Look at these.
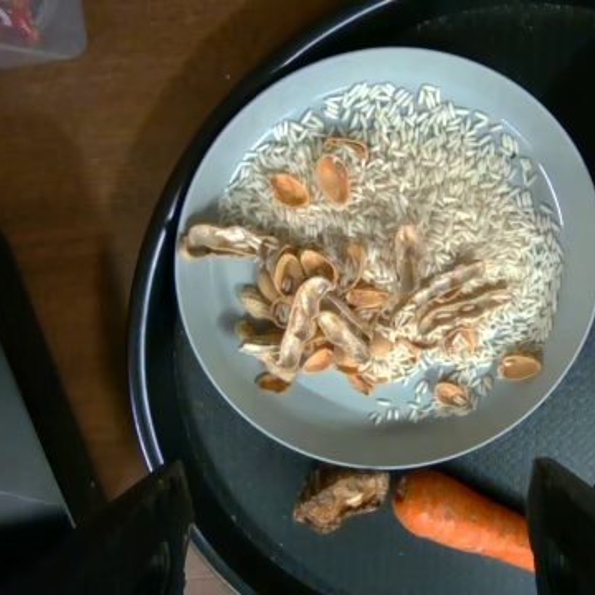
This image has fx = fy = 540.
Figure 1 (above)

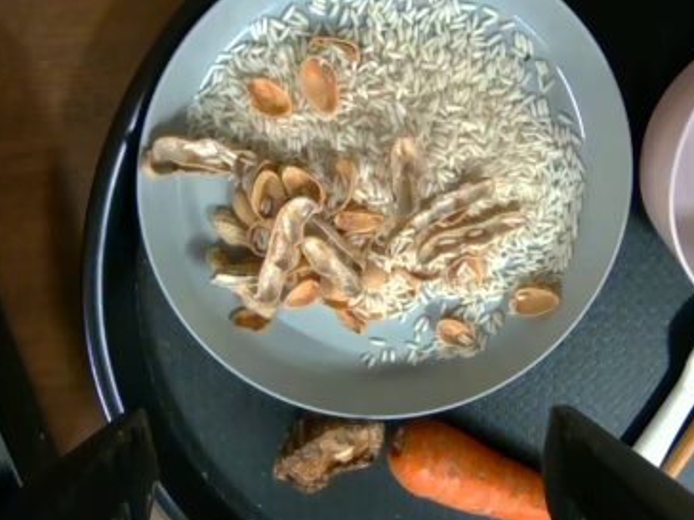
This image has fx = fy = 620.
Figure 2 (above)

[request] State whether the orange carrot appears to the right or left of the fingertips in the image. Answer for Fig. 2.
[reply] right
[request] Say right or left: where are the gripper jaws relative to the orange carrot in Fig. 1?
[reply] left
